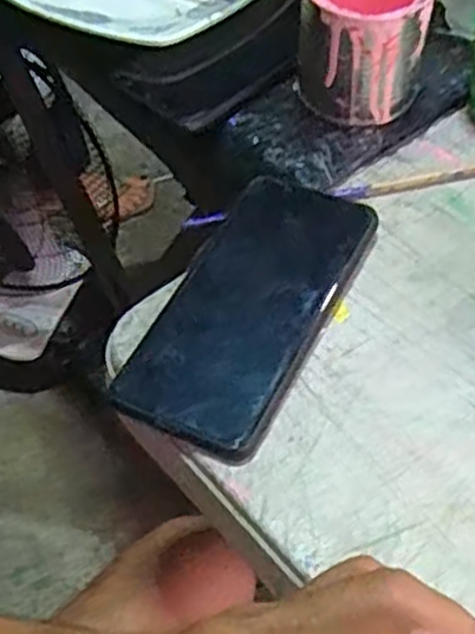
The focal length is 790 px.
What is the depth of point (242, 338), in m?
0.390
